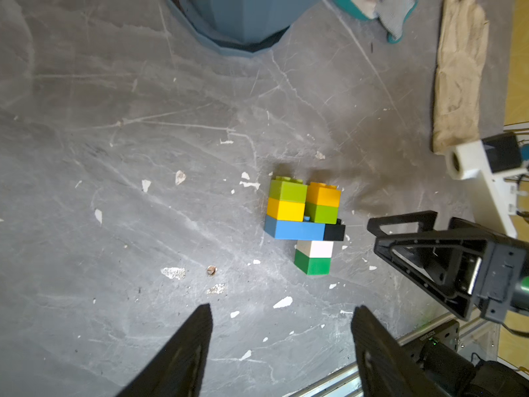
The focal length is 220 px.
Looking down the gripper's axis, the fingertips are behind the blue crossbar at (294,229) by 137 mm.
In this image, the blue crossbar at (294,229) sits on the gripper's right.
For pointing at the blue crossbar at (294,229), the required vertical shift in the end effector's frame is down.
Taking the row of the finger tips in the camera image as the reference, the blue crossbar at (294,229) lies above it.
